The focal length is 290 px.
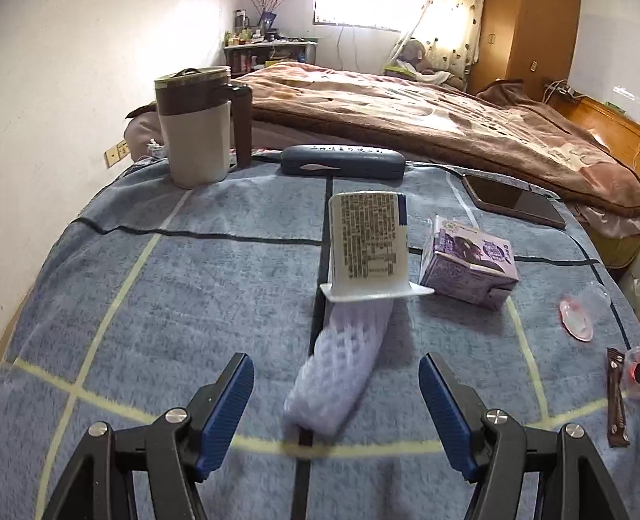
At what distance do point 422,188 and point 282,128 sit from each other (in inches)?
15.67

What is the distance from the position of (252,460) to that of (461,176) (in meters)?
0.387

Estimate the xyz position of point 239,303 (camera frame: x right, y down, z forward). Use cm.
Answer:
(-5.5, 2.9, 19.4)

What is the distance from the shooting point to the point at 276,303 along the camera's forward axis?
195mm

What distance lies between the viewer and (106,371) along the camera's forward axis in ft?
0.467

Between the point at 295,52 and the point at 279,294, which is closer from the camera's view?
the point at 279,294

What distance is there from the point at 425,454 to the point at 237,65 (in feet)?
8.918

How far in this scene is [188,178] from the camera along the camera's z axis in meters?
0.300

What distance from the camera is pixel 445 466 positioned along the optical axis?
11.5 centimetres

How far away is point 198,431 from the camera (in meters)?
0.066

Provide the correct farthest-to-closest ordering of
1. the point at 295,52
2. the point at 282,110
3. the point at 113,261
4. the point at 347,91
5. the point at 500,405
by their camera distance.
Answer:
1. the point at 295,52
2. the point at 347,91
3. the point at 282,110
4. the point at 113,261
5. the point at 500,405

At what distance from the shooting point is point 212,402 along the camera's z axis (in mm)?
80

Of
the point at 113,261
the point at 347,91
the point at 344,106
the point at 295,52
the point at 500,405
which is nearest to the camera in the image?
the point at 500,405

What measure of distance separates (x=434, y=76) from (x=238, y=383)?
8.622 ft

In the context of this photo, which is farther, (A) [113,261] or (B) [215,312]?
(A) [113,261]

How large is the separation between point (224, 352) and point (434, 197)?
0.271 metres

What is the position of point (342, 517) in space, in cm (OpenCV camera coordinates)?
(0.9, 12.0, 9.8)

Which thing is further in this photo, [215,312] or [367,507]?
[215,312]

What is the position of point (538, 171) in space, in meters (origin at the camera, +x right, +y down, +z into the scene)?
(0.614, -0.268, 0.639)

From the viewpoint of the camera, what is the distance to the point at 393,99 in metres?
1.048

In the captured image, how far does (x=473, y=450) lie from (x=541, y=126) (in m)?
1.786

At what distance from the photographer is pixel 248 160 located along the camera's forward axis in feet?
0.978

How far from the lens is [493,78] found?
1662 millimetres
